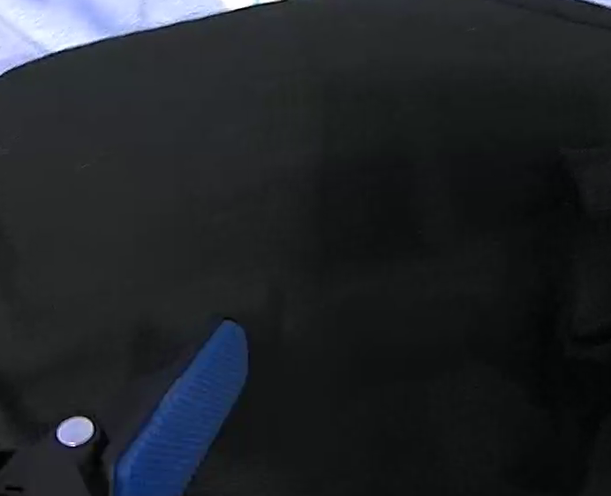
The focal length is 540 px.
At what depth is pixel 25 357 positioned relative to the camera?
0.157 metres

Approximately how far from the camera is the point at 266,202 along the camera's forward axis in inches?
6.05

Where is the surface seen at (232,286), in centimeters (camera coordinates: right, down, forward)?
(-2.1, 1.1, 15.3)

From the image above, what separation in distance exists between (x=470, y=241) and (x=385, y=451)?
64 millimetres

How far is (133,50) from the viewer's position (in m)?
0.162

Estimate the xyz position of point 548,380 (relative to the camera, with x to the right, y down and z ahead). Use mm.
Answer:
(65, 39, 136)

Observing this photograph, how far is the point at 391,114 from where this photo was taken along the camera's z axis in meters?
0.157

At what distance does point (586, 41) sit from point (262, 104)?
4.44 inches

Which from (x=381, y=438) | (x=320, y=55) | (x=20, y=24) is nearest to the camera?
(x=381, y=438)

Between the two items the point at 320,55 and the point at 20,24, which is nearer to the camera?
the point at 320,55

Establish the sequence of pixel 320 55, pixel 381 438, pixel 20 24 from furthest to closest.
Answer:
pixel 20 24 > pixel 320 55 > pixel 381 438

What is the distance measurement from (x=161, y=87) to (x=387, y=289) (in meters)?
0.090

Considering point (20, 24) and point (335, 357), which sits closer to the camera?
point (335, 357)

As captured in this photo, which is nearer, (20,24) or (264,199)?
(264,199)

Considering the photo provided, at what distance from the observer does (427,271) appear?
14.7 centimetres

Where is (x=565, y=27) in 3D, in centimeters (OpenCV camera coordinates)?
(8.7, -7.6, 15.9)

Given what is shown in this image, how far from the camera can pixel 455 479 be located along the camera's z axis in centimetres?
13.3

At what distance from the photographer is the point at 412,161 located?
0.503 ft

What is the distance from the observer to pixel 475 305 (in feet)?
0.469

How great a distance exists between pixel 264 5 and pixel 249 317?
0.323 ft

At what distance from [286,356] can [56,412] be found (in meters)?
0.078

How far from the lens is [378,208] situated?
152 mm

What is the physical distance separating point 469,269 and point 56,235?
12.5 centimetres
